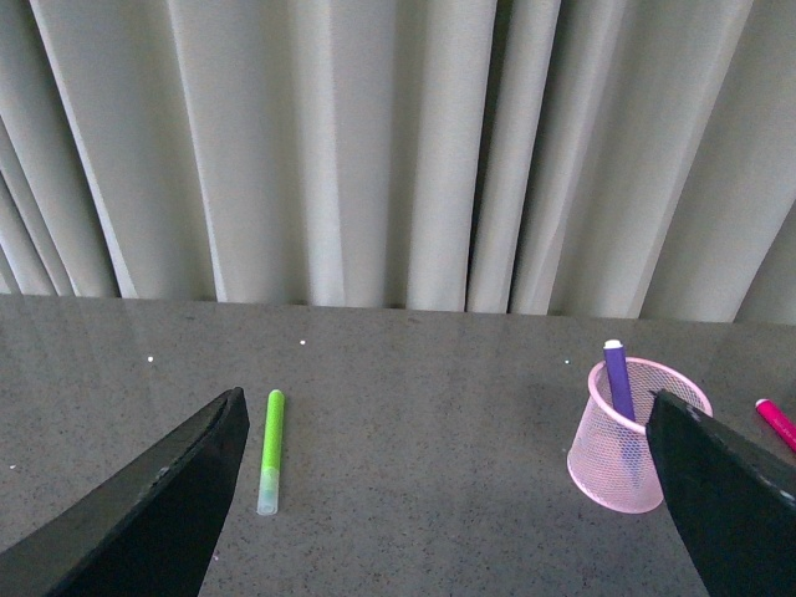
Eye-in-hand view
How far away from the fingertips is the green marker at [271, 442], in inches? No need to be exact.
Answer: 15 inches
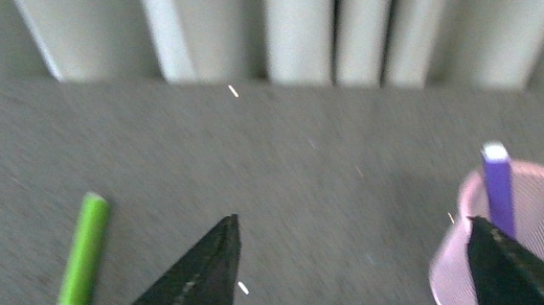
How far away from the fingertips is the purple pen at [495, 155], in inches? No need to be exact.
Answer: 7 inches
